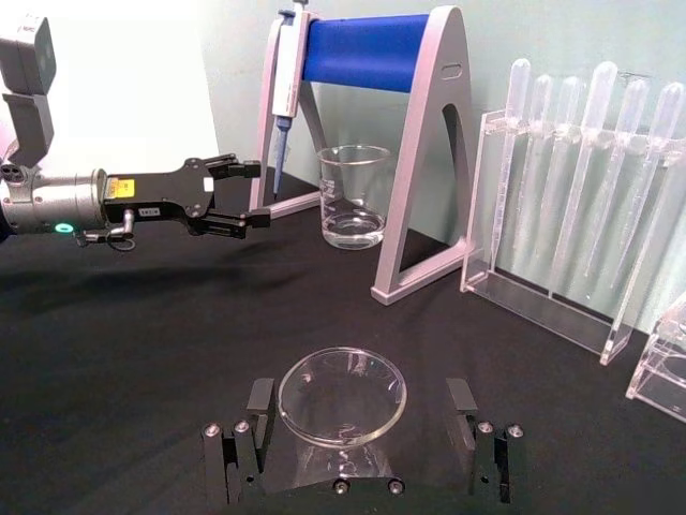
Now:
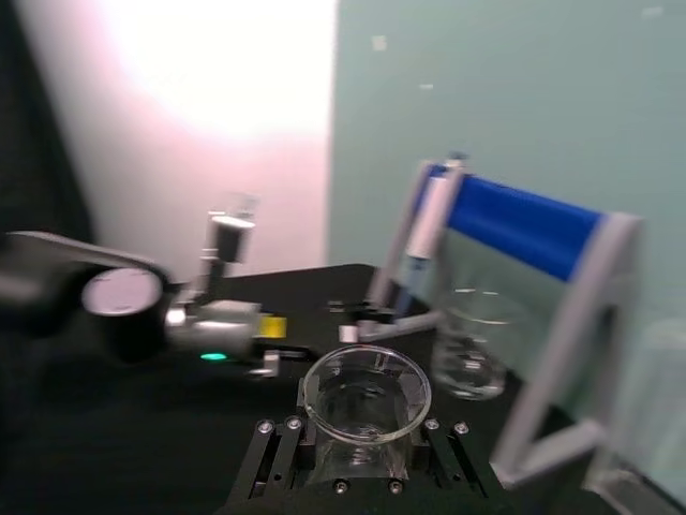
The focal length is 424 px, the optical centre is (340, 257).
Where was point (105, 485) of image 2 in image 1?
out of view
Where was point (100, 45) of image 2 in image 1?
out of view
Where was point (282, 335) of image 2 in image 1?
[131, 193]
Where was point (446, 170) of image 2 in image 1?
[293, 15]
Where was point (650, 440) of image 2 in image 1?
[506, 239]
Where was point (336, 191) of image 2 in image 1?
[214, 97]
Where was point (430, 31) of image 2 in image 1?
out of view
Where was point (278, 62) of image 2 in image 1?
out of view
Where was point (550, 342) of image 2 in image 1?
[402, 153]
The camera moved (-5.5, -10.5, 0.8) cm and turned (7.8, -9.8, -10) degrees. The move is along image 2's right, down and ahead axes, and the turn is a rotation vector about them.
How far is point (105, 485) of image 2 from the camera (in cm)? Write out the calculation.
Same point in image 1: out of view, so can't triangulate
Depth by eye ~ 38.6 cm
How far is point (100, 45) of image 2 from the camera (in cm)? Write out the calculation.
Same point in image 1: out of view, so can't triangulate
Depth by eye ~ 83.4 cm
